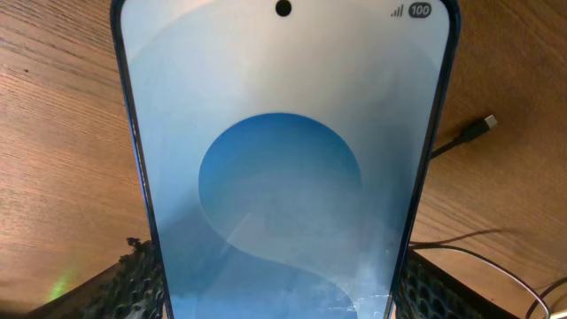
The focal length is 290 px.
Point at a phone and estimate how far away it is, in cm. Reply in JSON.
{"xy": [284, 89], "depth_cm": 6.5}
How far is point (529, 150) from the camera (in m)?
0.245
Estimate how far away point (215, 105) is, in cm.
6.7
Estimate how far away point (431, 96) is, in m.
0.066
